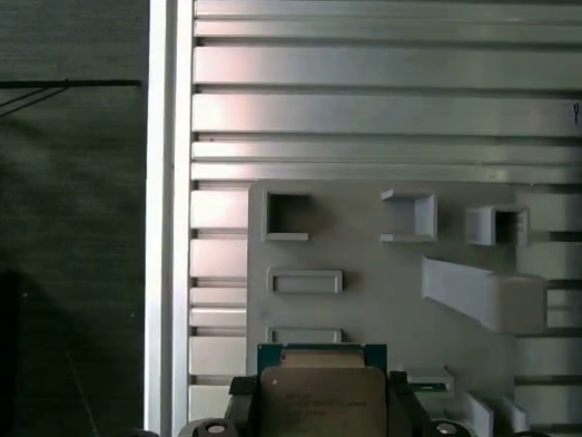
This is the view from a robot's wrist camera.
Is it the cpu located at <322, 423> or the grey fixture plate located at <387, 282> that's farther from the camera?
the grey fixture plate
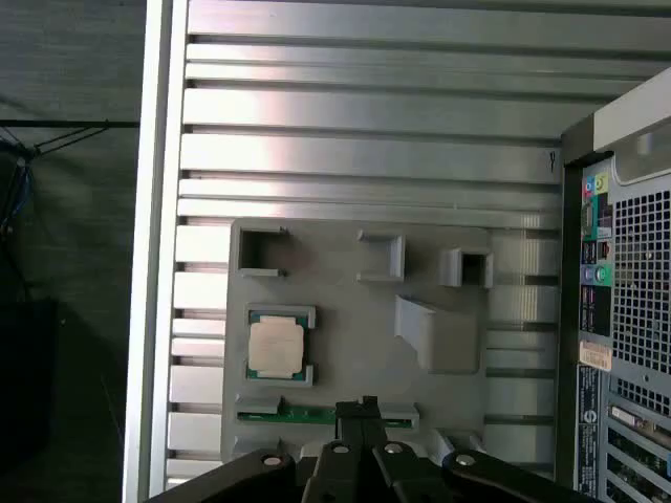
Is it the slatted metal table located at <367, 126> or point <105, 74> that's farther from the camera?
point <105, 74>
